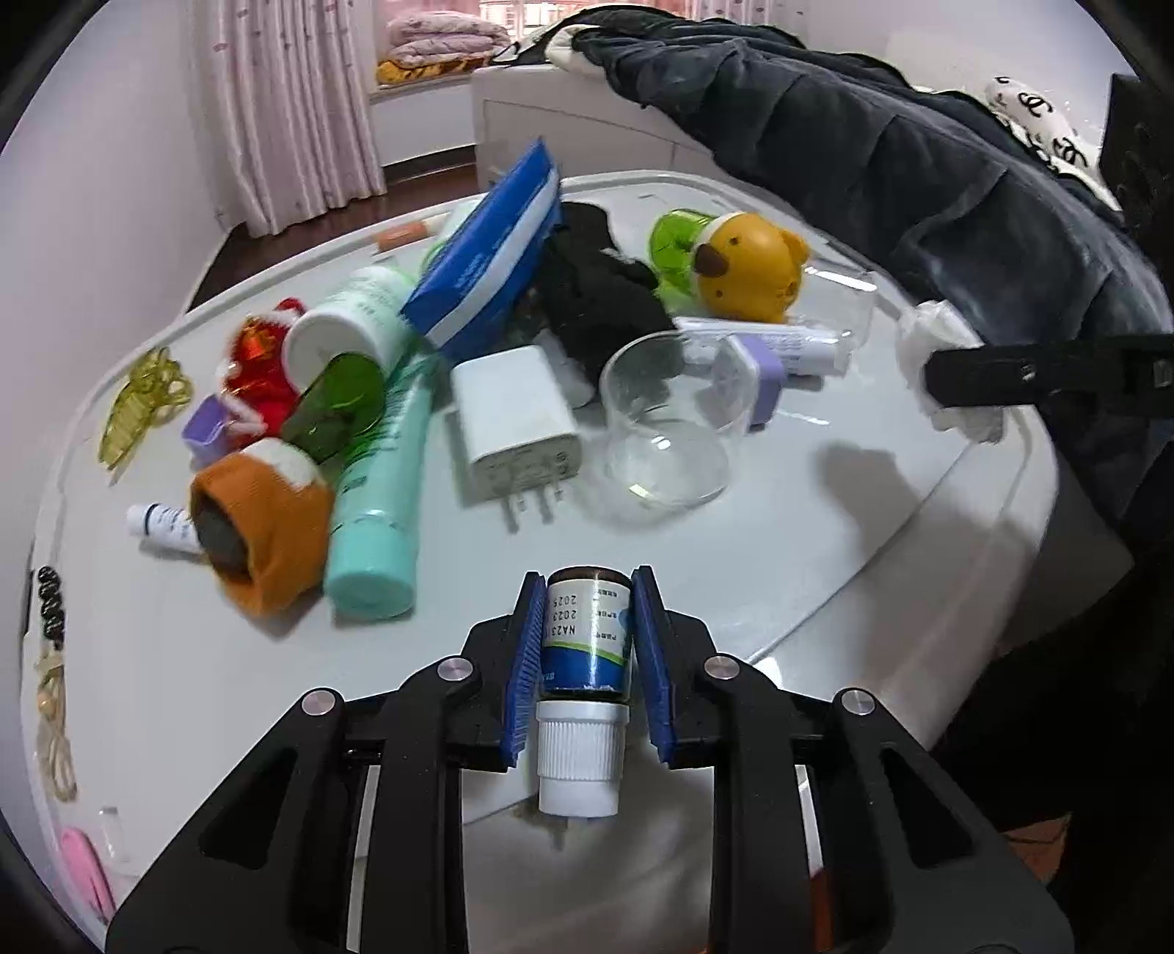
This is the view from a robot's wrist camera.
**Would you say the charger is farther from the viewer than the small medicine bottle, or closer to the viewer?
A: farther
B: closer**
A: farther

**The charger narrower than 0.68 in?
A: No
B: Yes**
A: No

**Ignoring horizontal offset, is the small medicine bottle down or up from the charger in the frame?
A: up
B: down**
B: down

